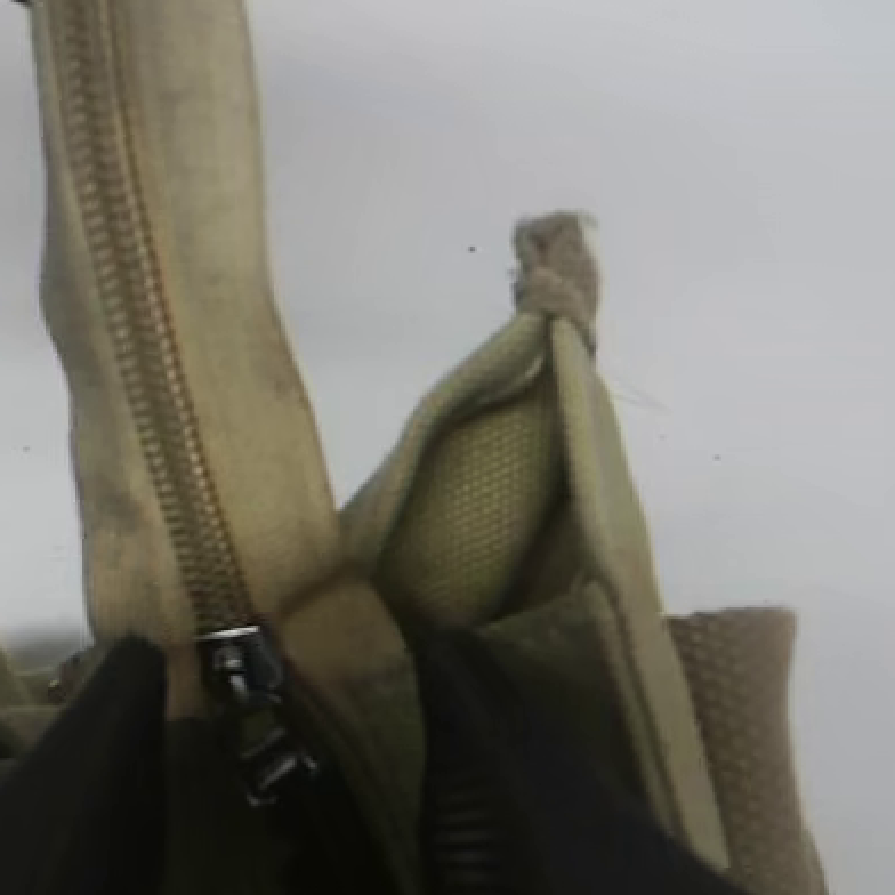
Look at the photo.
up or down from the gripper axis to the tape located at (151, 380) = up
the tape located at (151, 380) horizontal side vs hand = left
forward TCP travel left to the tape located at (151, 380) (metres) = 0.008
